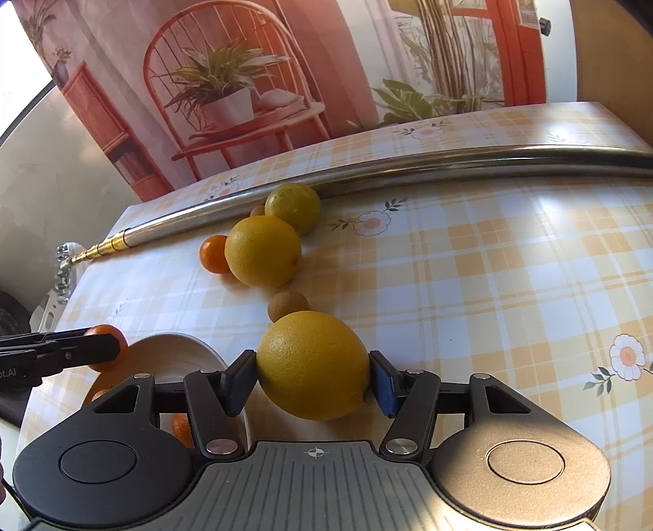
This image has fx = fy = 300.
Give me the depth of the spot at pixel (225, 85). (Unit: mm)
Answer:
approx. 570 millimetres
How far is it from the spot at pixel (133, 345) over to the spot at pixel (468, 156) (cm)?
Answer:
approx. 32.2 centimetres
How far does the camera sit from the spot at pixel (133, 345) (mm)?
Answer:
approx. 220 millimetres
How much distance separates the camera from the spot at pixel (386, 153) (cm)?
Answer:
approx. 30.5 centimetres
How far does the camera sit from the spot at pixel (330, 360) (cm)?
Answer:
approx. 11.5 centimetres
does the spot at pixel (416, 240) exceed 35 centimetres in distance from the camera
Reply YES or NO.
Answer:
NO
